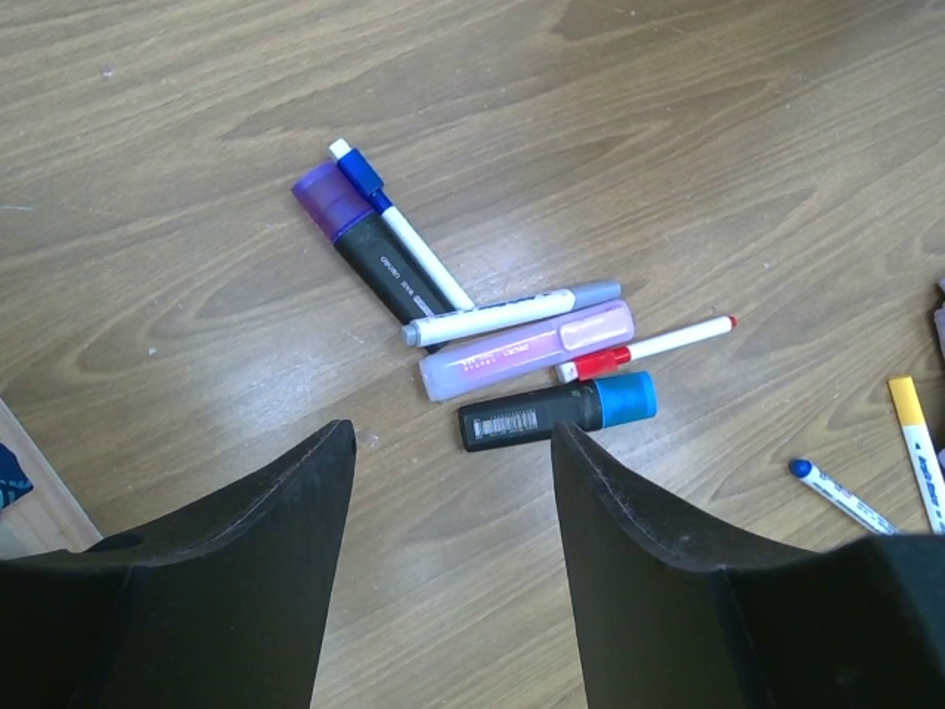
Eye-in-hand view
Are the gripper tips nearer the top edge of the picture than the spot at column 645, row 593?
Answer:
Yes.
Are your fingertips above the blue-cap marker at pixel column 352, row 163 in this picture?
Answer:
No.
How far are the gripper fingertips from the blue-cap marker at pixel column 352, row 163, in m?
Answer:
Roughly 0.187 meters.
